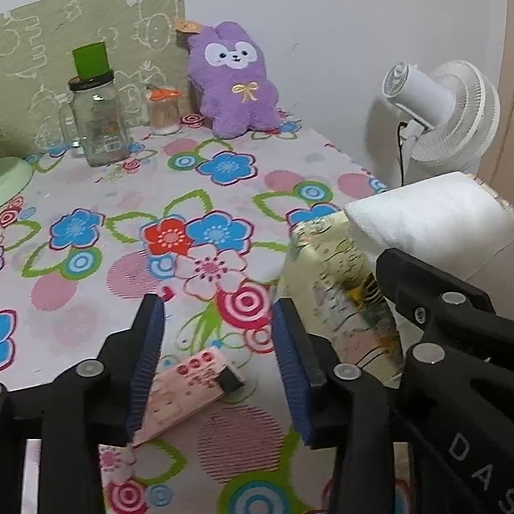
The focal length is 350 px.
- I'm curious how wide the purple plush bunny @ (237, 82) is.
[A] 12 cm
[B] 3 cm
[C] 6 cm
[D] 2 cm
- [A] 12 cm
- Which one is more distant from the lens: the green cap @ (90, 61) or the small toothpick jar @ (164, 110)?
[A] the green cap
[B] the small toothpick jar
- [B] the small toothpick jar
